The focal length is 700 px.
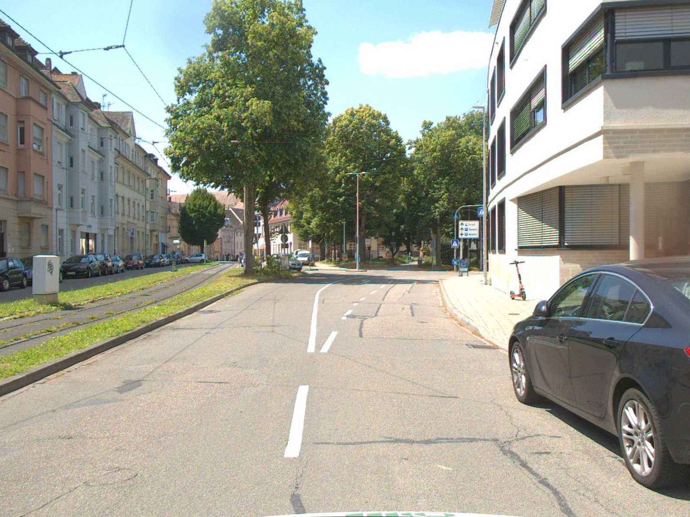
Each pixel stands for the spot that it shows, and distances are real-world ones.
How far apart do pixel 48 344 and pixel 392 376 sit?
6272 mm

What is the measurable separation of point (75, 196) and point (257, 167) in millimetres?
25468

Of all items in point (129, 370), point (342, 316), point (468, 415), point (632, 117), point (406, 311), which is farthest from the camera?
point (406, 311)

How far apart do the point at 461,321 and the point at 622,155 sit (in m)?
5.51

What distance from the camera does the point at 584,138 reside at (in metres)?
15.5

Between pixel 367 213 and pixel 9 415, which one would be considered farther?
pixel 367 213

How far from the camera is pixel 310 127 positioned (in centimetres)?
4249

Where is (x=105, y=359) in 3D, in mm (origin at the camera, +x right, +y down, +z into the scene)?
(-3798, 1528, 11135)

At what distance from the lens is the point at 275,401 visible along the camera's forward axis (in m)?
7.47

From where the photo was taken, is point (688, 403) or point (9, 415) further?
point (9, 415)

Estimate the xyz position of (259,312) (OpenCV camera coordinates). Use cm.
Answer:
(-246, 147, 2010)

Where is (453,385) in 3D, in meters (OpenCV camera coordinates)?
(1.32, 1.47, 8.41)

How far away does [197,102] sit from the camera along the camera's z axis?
41.5m

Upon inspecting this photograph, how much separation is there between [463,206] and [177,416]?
7232 centimetres

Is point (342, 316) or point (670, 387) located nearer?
point (670, 387)

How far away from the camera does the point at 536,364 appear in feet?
23.1

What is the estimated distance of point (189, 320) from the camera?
1786 centimetres

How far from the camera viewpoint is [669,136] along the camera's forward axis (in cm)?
1421

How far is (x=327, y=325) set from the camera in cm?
1565

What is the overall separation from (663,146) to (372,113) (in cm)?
6181

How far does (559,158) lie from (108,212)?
59.7m

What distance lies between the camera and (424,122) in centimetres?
7773

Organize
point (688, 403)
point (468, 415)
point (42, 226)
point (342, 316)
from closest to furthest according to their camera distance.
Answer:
point (688, 403), point (468, 415), point (342, 316), point (42, 226)
